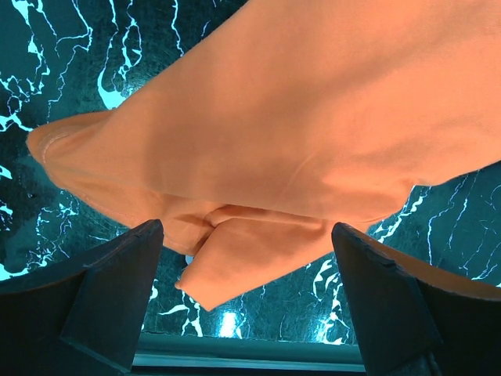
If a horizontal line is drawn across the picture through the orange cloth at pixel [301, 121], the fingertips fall below it.
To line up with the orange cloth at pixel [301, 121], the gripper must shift right.
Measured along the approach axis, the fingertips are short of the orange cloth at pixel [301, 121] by 5.1 centimeters.
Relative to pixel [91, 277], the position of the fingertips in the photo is higher.
